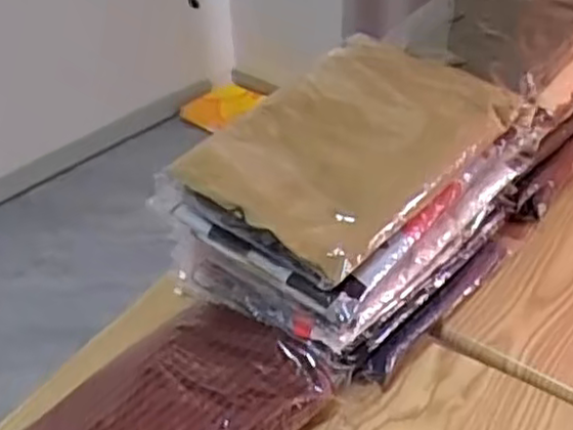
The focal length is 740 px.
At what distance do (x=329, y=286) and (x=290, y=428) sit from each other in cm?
12.1

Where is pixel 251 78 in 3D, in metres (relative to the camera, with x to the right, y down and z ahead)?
(-0.118, -0.461, 2.515)

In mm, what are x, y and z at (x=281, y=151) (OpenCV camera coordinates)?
(-4, -57, 661)

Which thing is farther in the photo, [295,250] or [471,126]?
[471,126]

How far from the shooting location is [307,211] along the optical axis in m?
0.602

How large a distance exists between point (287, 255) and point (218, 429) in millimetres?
143

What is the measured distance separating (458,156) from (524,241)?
0.209m

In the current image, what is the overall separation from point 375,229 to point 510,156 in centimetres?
24.0

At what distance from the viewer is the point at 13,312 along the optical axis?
1727 millimetres

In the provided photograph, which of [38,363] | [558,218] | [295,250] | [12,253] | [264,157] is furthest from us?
[12,253]

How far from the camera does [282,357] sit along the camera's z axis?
0.616 metres

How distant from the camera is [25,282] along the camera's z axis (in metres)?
1.792

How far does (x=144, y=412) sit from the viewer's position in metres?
0.589

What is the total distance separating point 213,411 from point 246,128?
256 mm

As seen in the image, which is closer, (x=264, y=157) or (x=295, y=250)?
(x=295, y=250)

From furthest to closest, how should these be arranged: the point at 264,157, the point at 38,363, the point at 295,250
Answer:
the point at 38,363 > the point at 264,157 > the point at 295,250

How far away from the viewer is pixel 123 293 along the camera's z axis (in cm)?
180.8

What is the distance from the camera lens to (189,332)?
64.6cm

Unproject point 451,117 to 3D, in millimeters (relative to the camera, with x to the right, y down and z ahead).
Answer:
(151, -89, 670)

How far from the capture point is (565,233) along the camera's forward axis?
822 millimetres

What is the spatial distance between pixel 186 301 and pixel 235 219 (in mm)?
167

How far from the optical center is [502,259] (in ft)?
2.542
